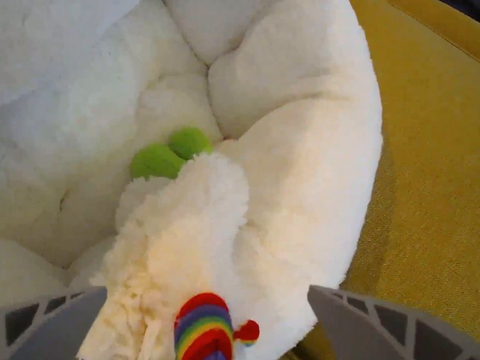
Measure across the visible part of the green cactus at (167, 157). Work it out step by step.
True size ≈ 7.2 cm
Endpoints: (131, 176), (207, 138)
Size in the image = √((207 − 131)² + (176 − 138)²) = 85 px
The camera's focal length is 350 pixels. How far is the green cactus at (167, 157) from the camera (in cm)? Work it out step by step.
Depth = focal length × true size / size in the image = 350 × 7.2 / 85 = 29.6 cm
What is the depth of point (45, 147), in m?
0.282
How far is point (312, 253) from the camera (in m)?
0.222
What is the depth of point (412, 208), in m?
0.363
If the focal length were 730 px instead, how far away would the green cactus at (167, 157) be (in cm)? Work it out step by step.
Depth = focal length × true size / size in the image = 730 × 7.2 / 85 = 61.8 cm
